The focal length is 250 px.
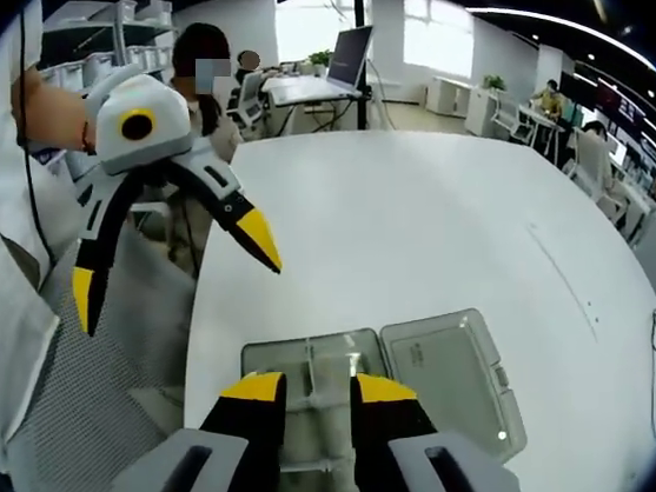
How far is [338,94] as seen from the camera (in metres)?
0.67

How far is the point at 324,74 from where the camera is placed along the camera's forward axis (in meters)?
2.33

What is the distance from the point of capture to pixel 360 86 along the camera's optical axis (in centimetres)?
68.9

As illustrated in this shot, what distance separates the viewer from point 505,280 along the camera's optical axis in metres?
0.29

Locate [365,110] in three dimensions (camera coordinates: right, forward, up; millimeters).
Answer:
(150, 869, 535)

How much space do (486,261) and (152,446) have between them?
0.47 metres

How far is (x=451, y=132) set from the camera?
10.351ft

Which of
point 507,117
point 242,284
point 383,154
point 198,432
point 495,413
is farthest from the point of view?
point 507,117

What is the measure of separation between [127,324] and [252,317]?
0.14 metres

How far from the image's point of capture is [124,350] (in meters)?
0.17

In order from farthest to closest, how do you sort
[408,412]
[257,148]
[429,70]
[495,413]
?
[429,70]
[257,148]
[495,413]
[408,412]

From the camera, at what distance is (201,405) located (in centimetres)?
18.6

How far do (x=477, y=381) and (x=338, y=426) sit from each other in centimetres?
13.6

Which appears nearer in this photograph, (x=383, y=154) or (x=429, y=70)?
(x=383, y=154)

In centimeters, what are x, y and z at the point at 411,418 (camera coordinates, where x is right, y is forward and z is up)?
(2.9, 6.7, -5.8)

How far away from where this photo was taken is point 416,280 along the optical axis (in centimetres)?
29.6

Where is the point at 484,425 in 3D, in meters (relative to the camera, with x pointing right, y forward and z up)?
(0.143, 0.145, -0.155)

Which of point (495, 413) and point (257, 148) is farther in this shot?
point (257, 148)

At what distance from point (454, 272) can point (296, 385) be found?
0.24 metres

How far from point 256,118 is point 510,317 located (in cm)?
259.6

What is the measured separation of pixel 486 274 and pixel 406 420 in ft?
1.00

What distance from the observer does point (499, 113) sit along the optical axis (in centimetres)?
250.0

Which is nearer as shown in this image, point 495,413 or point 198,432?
point 198,432
